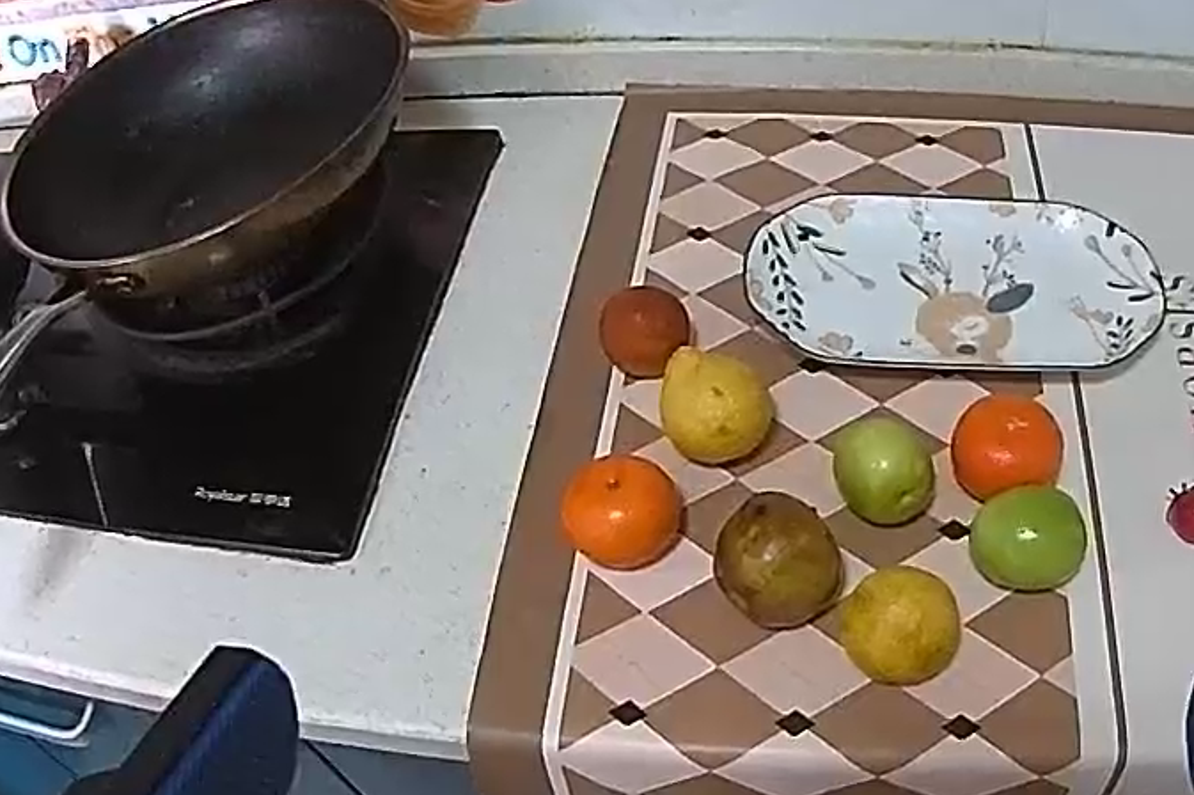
What's nearer the camera in this picture, the yellow fruit at (900, 623) or the stove?
=> the yellow fruit
Ignore everything else; how wide is the brown pear at (779, 556), in meters? Roughly is fine.
=> 0.06m
The empty oval plate — how long is it, in meters? Roughly is fine.
=> 0.28m
The yellow pear at (717, 405) or the checkered cloth, which one's closer?
=> the checkered cloth
Check which of the green apple and the empty oval plate is farther from the camera.
=> the empty oval plate
